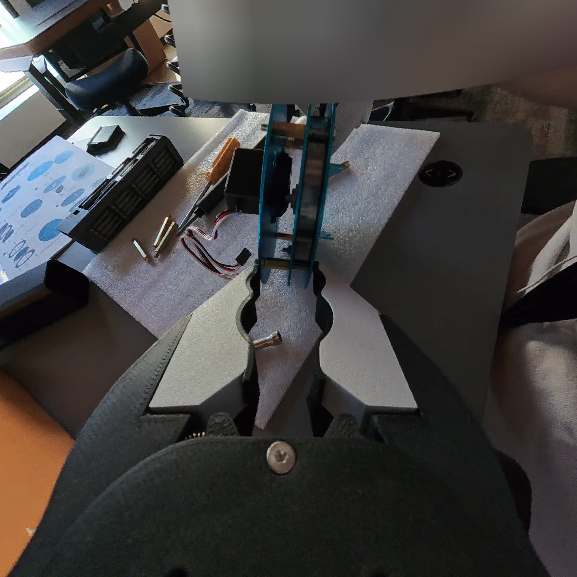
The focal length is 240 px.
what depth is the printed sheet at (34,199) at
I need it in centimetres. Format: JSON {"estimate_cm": 38.3}
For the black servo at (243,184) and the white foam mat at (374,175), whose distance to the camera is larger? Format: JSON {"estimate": "white foam mat"}
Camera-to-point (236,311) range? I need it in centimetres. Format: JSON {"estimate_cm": 9.6}
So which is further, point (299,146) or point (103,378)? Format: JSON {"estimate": "point (103,378)"}
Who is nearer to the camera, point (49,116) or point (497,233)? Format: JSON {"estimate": "point (497,233)"}
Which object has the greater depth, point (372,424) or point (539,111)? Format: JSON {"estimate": "point (539,111)"}
